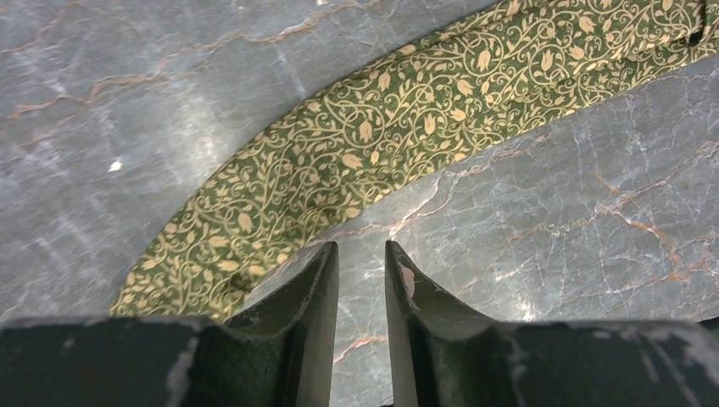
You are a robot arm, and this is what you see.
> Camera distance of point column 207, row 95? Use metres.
0.15 m.
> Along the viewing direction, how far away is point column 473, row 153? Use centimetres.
17 cm.
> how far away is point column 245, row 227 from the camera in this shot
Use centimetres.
16 cm.
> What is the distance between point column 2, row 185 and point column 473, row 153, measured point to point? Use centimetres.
19 cm.
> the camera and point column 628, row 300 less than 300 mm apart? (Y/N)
Y.
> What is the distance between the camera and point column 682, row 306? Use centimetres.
24 cm.
